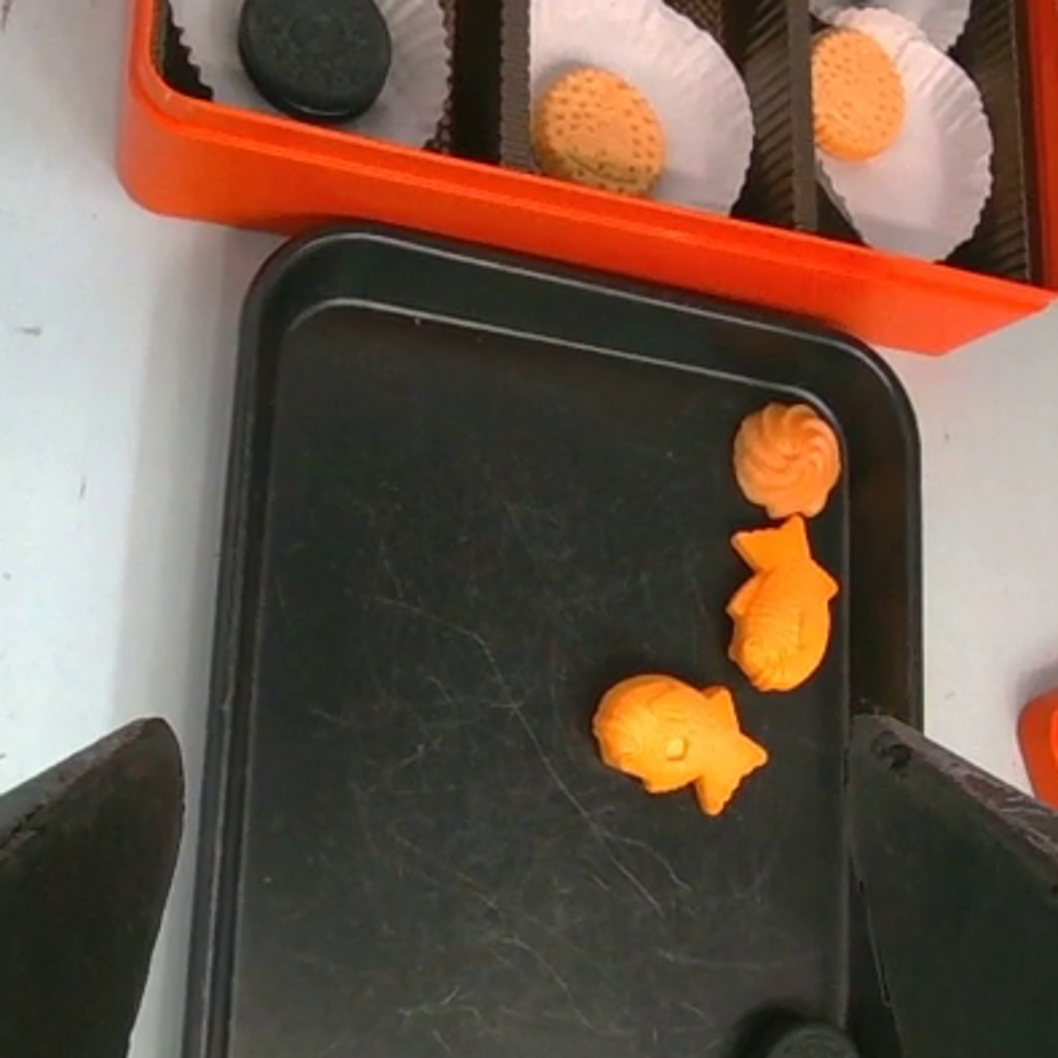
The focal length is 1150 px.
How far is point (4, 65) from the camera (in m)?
0.324
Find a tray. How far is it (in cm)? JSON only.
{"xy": [504, 949], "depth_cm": 35.1}
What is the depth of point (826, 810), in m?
0.404
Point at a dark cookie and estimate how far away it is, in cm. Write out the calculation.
Position in the image: (314, 33)
Opposite edges: (239, 42), (389, 42)
Apparent size = 389 - 239 = 150 px
Actual size: about 4.5 cm
Depth = focal length * actual size / apparent size = 1150 * 4.5 / 150 = 34.5 cm
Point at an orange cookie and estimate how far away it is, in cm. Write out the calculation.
Position in the image: (853, 68)
Opposite edges: (858, 33), (858, 159)
Apparent size = 159 - 33 = 126 px
Actual size: about 4.7 cm
Depth = focal length * actual size / apparent size = 1150 * 4.7 / 126 = 42.9 cm
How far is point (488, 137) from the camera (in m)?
0.342
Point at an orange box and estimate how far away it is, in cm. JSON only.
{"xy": [237, 167], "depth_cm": 30.8}
